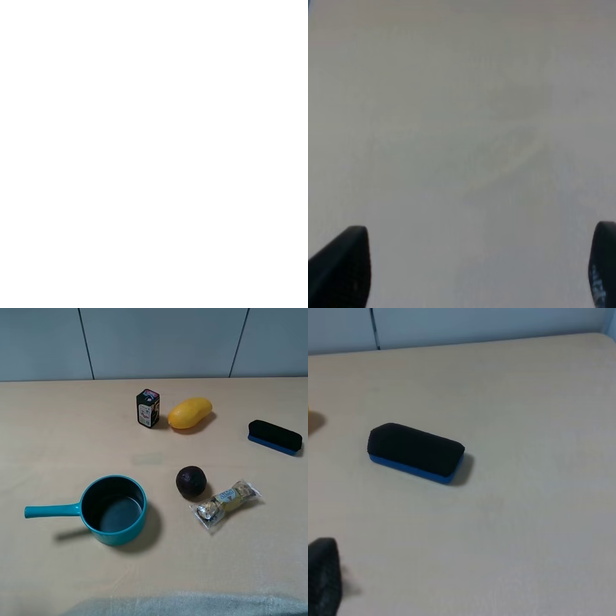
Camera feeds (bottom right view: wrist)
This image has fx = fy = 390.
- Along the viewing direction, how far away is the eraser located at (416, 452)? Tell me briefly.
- Close to 0.475 meters.
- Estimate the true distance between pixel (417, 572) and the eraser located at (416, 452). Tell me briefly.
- Looks like 0.145 meters.
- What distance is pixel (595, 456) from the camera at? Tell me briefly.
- I'd estimate 0.509 meters.
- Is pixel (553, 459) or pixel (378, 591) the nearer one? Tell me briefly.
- Pixel (378, 591) sits closer.
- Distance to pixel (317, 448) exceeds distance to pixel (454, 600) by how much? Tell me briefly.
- Around 0.134 meters deeper.
